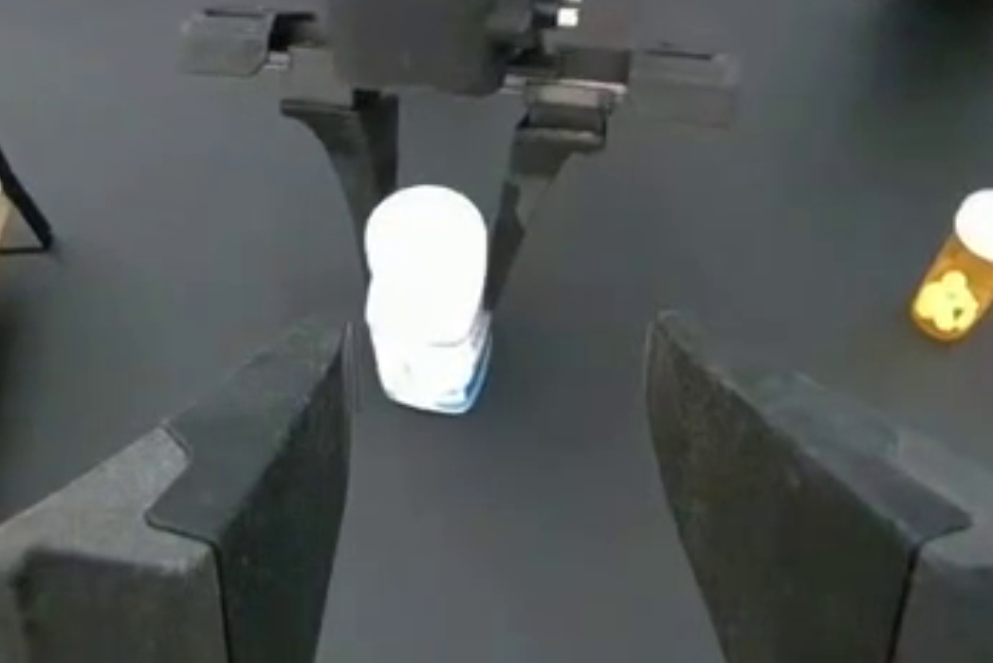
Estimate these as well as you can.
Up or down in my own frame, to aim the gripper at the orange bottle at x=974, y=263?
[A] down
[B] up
[A] down
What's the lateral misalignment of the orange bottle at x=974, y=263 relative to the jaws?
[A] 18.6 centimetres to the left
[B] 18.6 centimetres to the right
[B] 18.6 centimetres to the right
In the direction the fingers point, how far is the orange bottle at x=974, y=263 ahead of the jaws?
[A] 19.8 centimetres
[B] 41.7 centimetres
[A] 19.8 centimetres
